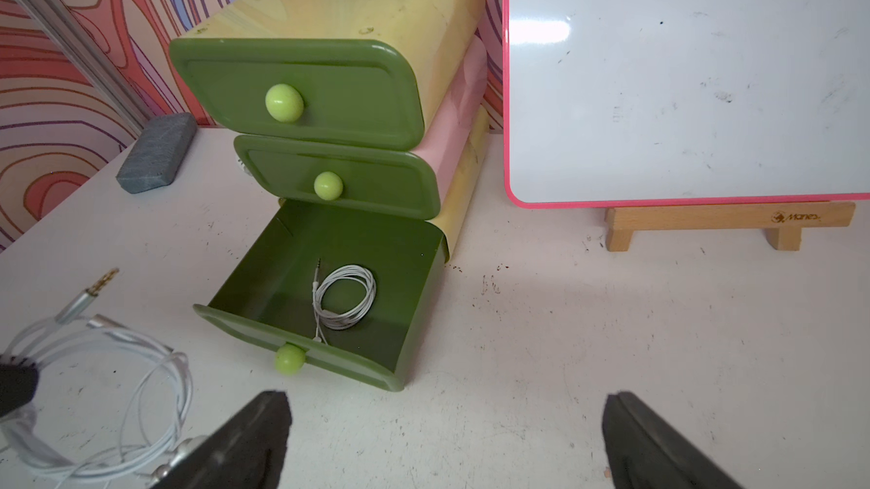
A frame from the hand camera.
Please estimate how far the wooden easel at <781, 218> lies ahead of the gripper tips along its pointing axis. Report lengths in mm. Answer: 202 mm
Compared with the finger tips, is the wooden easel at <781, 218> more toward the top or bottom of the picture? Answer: top
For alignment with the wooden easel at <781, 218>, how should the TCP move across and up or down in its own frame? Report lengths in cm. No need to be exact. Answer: right: 29 cm; down: 4 cm
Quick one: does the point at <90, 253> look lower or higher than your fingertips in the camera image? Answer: higher
